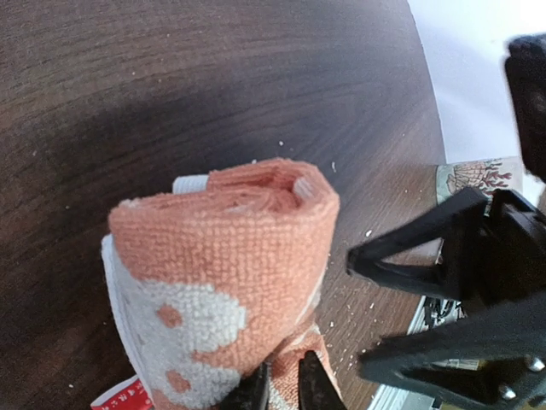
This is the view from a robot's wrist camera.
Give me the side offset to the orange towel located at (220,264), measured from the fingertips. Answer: Left: 1.3 cm
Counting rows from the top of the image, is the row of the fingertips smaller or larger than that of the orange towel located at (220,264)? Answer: Larger
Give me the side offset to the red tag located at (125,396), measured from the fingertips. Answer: Left: 5.6 cm
